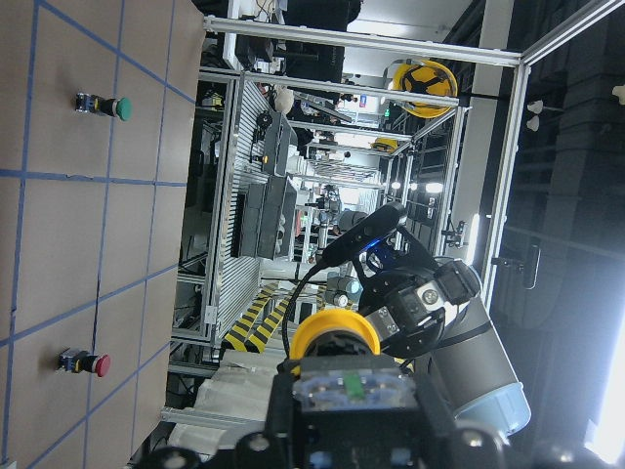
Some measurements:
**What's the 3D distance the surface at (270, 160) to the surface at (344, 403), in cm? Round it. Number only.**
228

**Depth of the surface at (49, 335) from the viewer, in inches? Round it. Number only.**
29

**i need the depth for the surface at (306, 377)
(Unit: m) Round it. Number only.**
0.14

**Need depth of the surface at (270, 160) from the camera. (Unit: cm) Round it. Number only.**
235

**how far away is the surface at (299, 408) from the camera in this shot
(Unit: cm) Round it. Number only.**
13

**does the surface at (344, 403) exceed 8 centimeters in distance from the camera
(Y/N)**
Y

